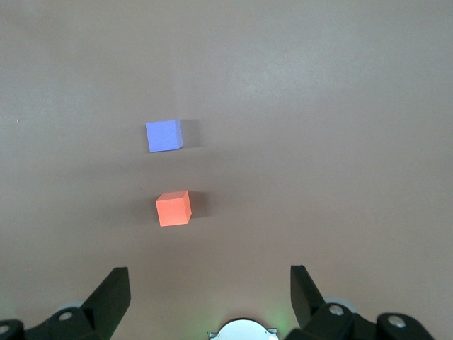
Horizontally, the orange block at pixel (173, 205) is offset from the gripper to the left.
To line up with the blue block at pixel (164, 134), the gripper must shift left.
Along the tool axis, the blue block at pixel (164, 134) sits beyond the tool tip by 0.406 meters.
Moving straight along its axis, the tool tip reaches the level of the orange block at pixel (173, 205) after 0.425 meters.
